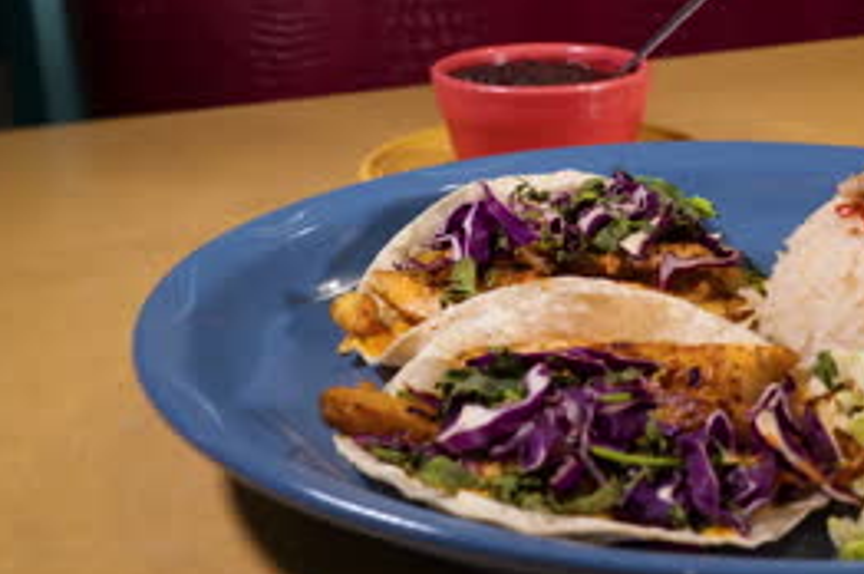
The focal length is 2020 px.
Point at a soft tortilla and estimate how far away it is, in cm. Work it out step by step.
Position in the image: (545, 328)
Edges: (417, 354), (826, 499)
Apparent size = √((826 − 417)² + (499 − 354)²) = 434 px
Physical size ≈ 13.5 cm
Distance = focal length × physical size ÷ apparent size = 2020 × 13.5 ÷ 434 = 62.8 cm
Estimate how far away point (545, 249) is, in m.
0.69
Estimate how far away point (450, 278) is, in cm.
66.6
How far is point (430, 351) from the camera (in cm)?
59.8
